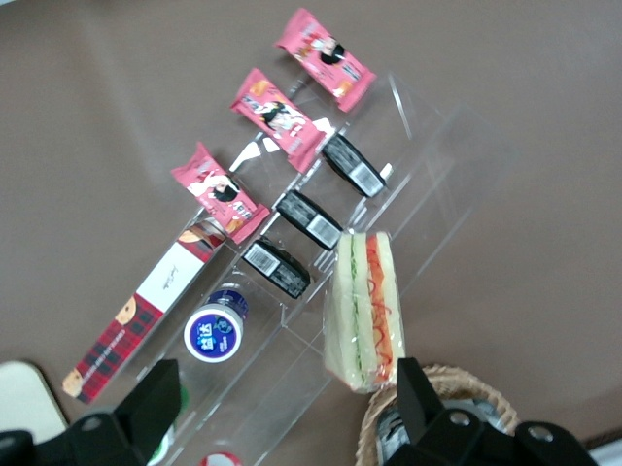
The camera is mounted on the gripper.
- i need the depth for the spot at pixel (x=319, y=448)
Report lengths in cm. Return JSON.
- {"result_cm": 55.7}
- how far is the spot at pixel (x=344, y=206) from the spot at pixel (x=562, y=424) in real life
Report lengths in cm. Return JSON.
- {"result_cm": 47.3}
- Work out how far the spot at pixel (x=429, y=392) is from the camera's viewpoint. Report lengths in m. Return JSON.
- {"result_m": 0.111}
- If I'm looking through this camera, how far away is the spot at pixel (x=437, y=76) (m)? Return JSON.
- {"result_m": 0.509}
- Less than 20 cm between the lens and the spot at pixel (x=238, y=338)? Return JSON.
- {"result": false}
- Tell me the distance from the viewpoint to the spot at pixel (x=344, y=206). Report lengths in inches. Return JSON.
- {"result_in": 20.5}
